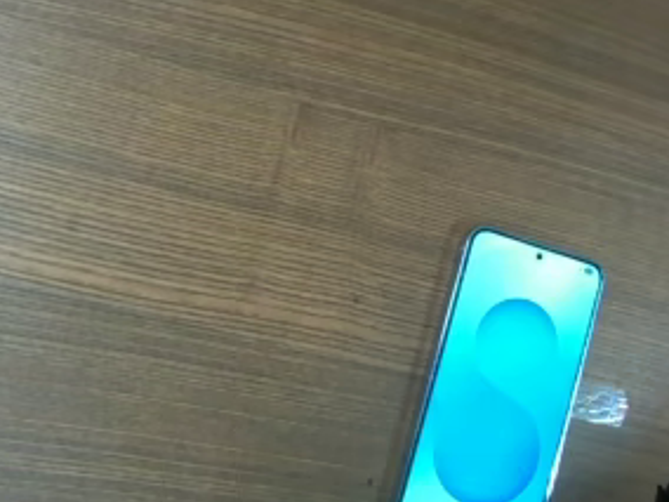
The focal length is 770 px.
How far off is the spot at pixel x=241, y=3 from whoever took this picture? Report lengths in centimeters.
32.4 centimeters
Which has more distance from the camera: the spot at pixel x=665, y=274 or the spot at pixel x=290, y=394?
the spot at pixel x=665, y=274
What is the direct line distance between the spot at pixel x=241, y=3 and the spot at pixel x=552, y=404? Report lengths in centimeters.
22.5 centimeters
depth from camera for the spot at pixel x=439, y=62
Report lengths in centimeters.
34.8 centimeters
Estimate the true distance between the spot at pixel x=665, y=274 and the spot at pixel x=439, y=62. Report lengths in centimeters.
15.3 centimeters
